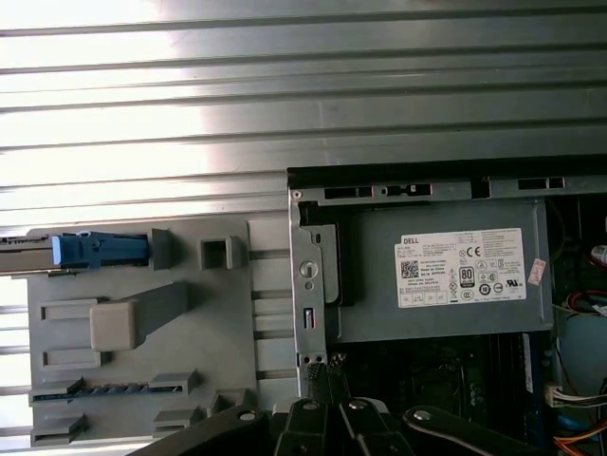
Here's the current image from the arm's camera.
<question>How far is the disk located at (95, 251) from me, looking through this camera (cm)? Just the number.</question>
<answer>24.4</answer>
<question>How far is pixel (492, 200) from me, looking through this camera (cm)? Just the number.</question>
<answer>22.1</answer>
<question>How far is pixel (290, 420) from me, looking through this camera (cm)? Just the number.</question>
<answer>10.4</answer>
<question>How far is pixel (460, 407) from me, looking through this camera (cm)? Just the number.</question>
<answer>35.4</answer>
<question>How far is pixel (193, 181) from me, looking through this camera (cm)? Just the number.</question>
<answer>37.5</answer>
